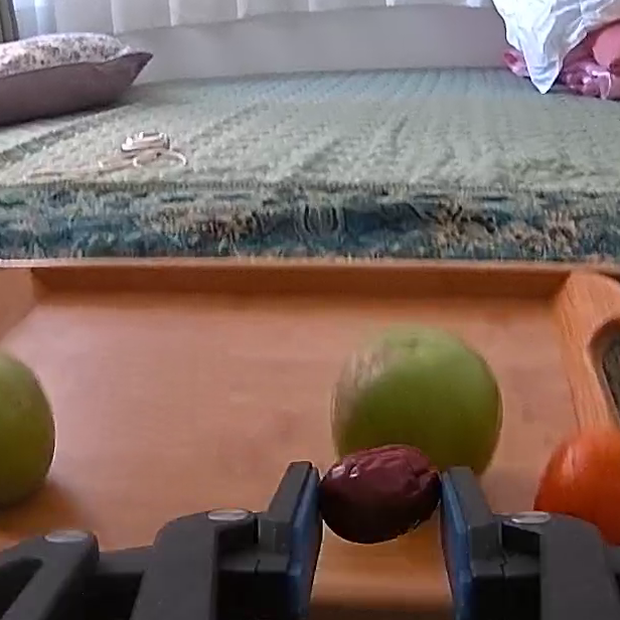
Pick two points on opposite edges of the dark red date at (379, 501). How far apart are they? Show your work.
True span: about 1.7 cm
Opposite edges: (379, 448), (379, 543)
Apparent span = 543 - 448 = 95 px
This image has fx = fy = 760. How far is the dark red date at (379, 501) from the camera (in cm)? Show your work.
Distance = focal length * true span / apparent span = 760 * 1.7 / 95 = 13.6 cm
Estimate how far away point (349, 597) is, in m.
0.188
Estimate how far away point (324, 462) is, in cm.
27.7
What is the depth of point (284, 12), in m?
1.654
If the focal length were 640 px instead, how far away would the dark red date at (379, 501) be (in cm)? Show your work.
Distance = focal length * true span / apparent span = 640 * 1.7 / 95 = 11.5 cm
